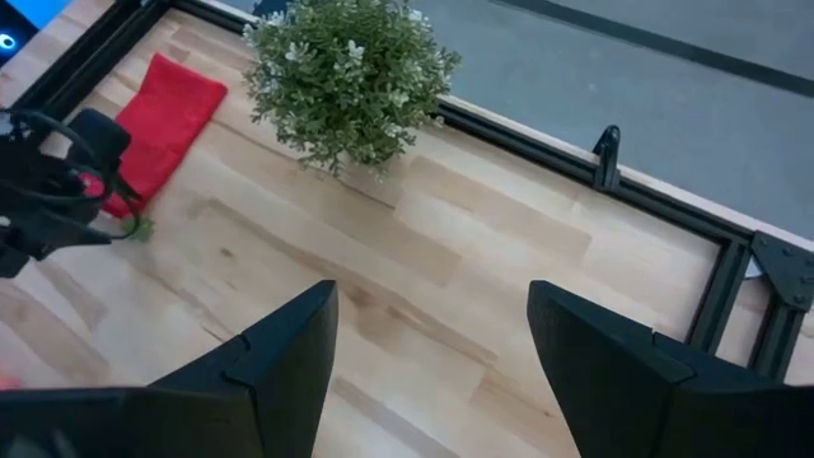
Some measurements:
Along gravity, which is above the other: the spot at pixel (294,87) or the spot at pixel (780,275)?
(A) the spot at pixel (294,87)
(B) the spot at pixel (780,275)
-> A
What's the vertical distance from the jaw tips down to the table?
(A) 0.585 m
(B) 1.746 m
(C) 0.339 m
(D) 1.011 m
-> C
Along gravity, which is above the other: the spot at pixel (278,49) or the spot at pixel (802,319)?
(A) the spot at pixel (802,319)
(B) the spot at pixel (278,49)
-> B
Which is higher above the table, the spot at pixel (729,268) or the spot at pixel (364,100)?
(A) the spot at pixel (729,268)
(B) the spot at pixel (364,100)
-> B
